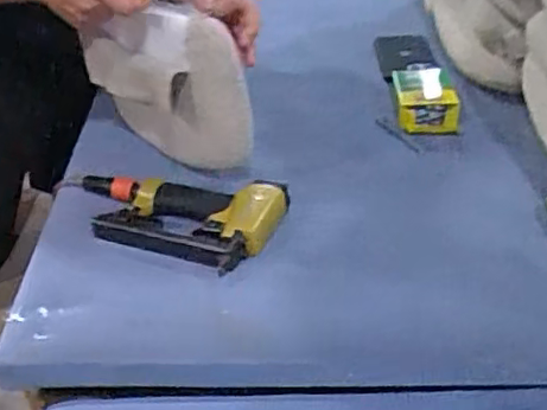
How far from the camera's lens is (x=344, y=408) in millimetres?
693

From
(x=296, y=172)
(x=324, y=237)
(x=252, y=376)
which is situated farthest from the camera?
(x=296, y=172)

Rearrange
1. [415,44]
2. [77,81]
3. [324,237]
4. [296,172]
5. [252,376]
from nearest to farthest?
1. [252,376]
2. [324,237]
3. [296,172]
4. [77,81]
5. [415,44]

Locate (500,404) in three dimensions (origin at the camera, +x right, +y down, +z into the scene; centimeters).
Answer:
(20.0, 17.9, 68.6)

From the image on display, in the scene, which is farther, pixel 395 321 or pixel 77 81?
pixel 77 81

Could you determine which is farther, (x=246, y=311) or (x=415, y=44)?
(x=415, y=44)

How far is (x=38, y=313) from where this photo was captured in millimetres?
739

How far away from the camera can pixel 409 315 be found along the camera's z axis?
0.73 meters

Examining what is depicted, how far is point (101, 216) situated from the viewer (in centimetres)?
85.1

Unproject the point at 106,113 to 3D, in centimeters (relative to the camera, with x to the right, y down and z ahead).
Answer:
(-24.3, -13.4, 104.7)

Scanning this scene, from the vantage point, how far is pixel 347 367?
70.0cm

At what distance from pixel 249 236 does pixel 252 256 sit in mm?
22

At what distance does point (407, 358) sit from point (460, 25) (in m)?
0.54

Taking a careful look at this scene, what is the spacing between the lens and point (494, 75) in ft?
3.43

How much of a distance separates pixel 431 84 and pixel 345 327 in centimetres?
45.3

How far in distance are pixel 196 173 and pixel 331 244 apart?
0.713ft

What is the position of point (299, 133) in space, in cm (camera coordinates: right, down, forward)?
(3.4, -9.8, 101.4)

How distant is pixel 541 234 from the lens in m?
0.77

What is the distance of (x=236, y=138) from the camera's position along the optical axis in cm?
94.8

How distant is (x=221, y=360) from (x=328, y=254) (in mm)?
173

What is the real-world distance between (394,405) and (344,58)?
2.281 feet

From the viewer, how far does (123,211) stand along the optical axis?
2.786 feet
